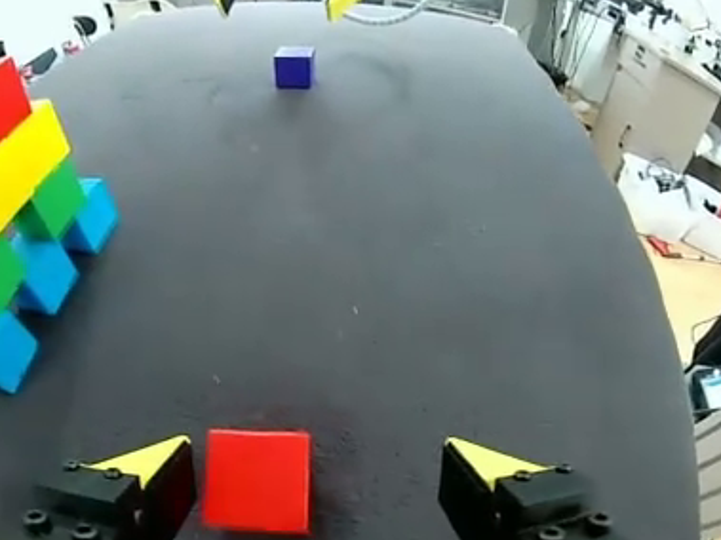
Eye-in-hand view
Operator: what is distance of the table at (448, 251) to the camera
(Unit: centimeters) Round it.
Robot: The camera is 21 cm from the table at (448, 251).
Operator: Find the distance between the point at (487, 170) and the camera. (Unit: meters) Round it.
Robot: 0.26 m from the camera.
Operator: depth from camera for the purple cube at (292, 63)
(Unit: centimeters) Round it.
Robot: Looks like 30 cm.
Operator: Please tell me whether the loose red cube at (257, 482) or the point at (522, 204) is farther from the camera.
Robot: That would be the point at (522, 204).
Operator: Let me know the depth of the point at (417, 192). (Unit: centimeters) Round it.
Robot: 24 cm, roughly.
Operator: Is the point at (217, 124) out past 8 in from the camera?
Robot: yes
